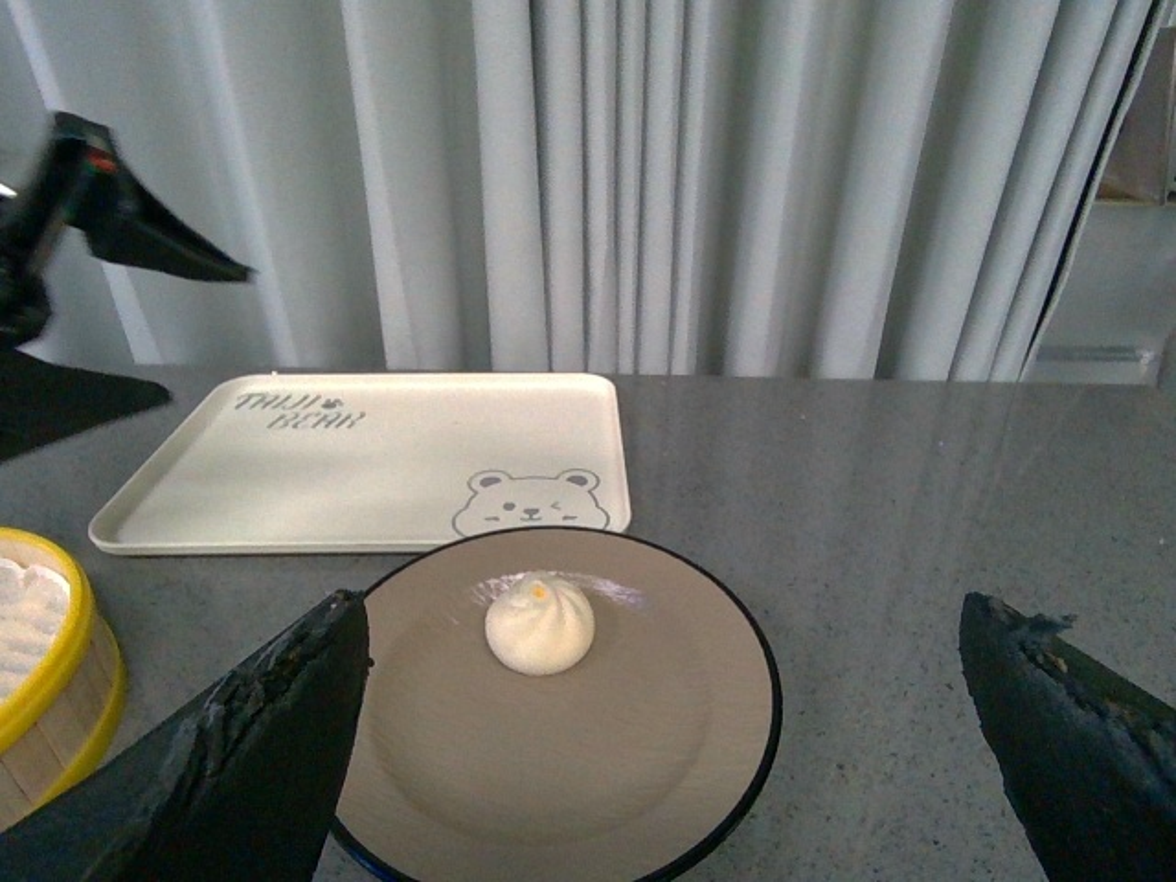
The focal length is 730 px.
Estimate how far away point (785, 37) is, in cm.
58.7
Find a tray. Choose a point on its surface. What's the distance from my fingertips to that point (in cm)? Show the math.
Where the fingertips would meet: pixel (646, 614), depth ≈ 10.0 cm
Tray: pixel (287, 463), depth ≈ 59.7 cm
Ahead = object depth − fingertip depth = 59.7 − 10.0 = 49.7 cm
Right of the fingertips ≈ -25.4 cm
Down from the fingertips ≈ -1.1 cm
Straight-line distance = √(ahead² + right² + down²) = √(49.7² + (-25.4)² + (-1.1)²) = 55.8 cm
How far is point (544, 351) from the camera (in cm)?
74.9
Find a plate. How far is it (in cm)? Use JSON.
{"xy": [614, 767], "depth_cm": 33.8}
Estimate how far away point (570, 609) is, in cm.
38.5
